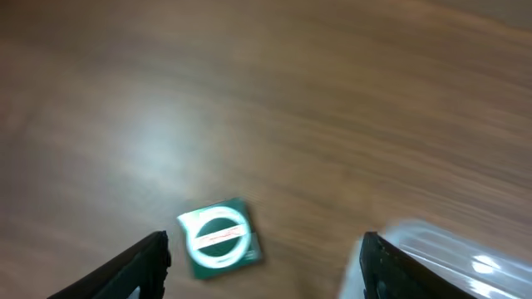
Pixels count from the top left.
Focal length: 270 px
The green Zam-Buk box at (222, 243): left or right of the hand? Left.
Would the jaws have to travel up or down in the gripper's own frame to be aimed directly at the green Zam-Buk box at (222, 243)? Down.
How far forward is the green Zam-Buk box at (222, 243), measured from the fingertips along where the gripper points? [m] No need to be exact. 0.12 m.
